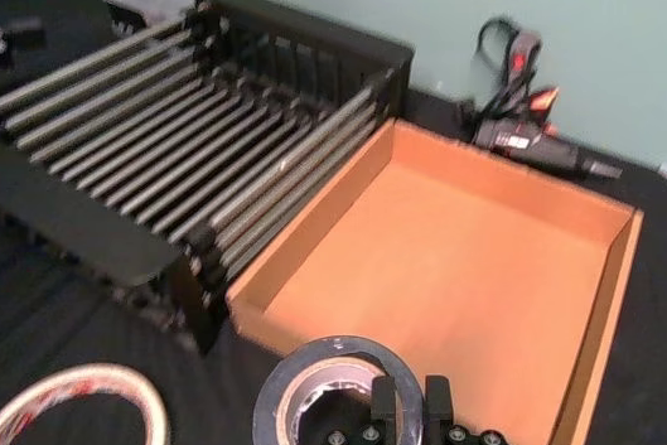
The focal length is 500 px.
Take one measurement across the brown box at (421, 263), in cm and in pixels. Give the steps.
Physical span ≈ 20.1 cm
Edge pixels: (306, 206), (606, 356)
Span in the image = √((606 - 306)² + (356 - 206)²) = 335 px
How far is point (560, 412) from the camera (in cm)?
28.4
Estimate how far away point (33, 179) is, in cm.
26.2
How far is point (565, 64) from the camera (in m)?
0.420
